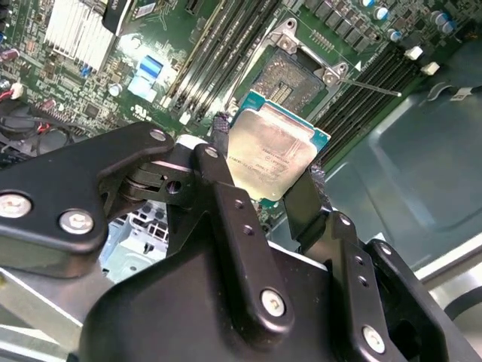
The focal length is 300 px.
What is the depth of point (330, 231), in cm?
11.2
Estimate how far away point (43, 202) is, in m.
0.06
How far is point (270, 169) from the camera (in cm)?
14.7
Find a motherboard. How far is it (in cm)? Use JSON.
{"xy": [104, 65], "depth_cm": 25.0}
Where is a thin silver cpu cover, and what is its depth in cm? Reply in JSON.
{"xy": [272, 150], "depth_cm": 14.1}
